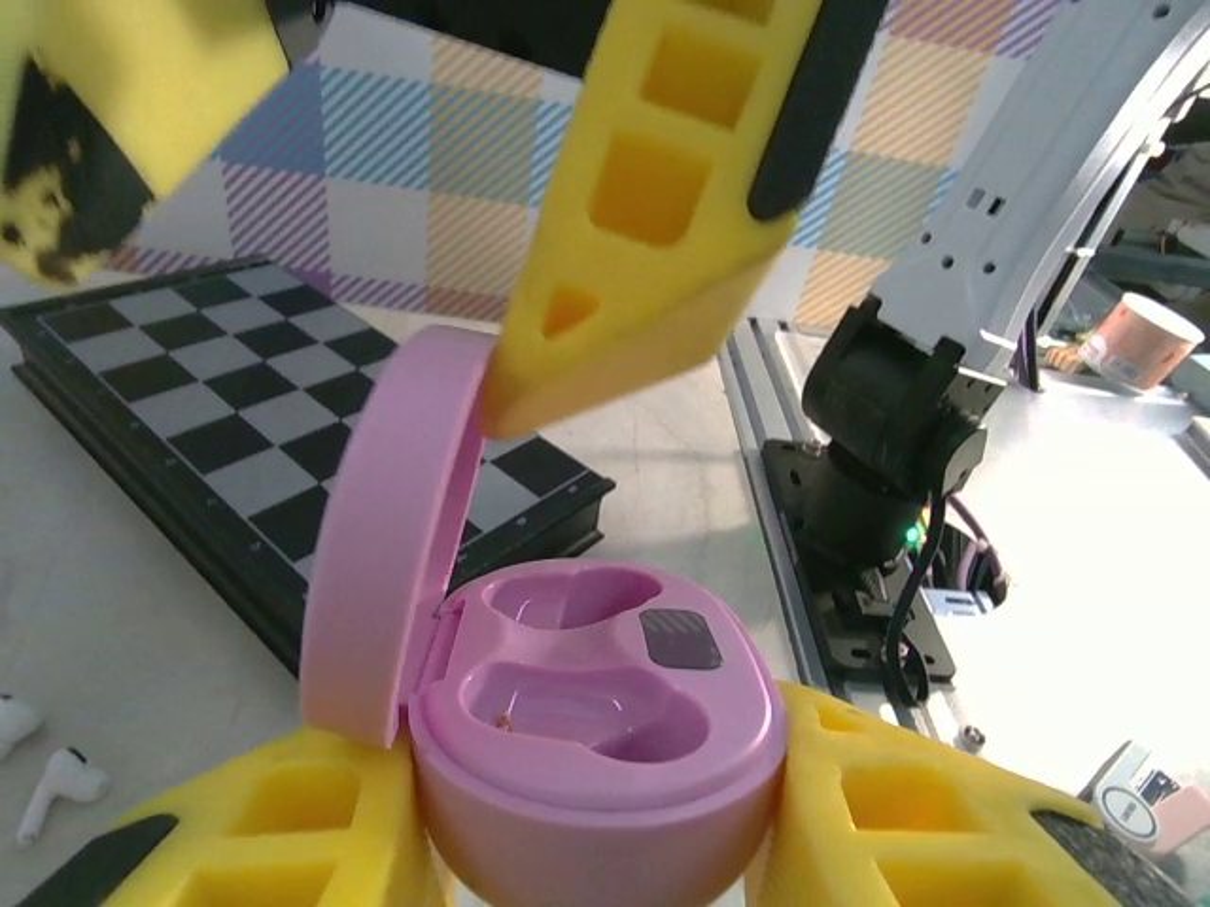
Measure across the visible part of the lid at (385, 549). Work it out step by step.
Actual size ≈ 4.0 cm
Endpoints: (337, 731), (446, 328)
Size in pixels = √((446 − 337)² + (731 − 328)²) = 417 px
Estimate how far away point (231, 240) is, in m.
0.667
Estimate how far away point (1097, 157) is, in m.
0.307
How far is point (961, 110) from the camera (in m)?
0.604
